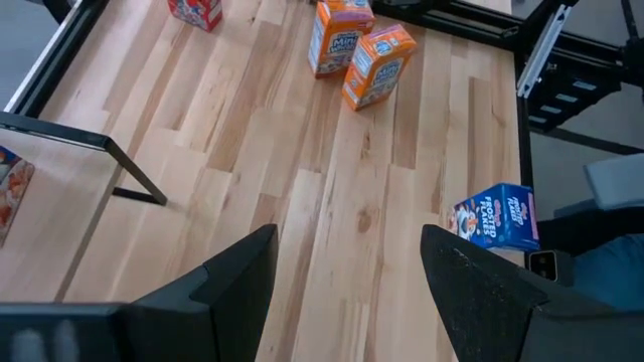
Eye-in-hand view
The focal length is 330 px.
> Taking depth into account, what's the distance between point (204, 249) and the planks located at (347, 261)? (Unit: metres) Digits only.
0.189
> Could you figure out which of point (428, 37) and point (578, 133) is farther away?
point (578, 133)
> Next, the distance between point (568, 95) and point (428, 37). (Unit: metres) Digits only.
0.358
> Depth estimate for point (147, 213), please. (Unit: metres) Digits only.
0.424
